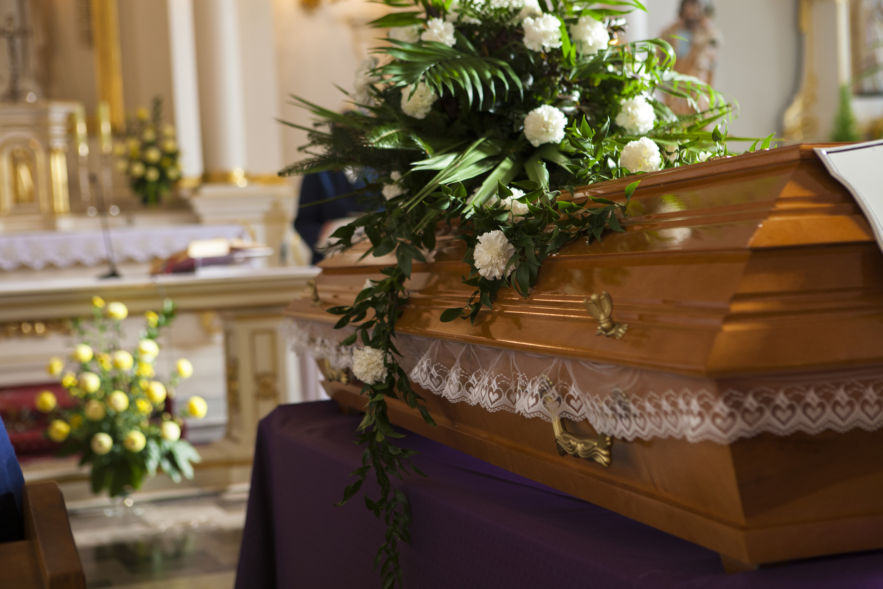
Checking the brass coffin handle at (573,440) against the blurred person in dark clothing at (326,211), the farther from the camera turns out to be the blurred person in dark clothing.
